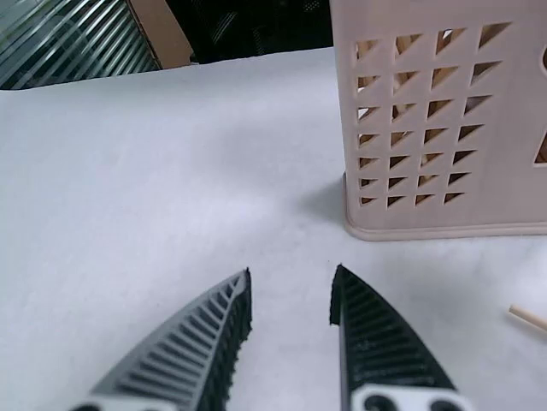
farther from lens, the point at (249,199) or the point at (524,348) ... The point at (249,199).
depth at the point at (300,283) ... 23.1 centimetres.
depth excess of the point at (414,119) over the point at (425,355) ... 9.1 centimetres.
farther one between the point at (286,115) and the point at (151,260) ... The point at (286,115).
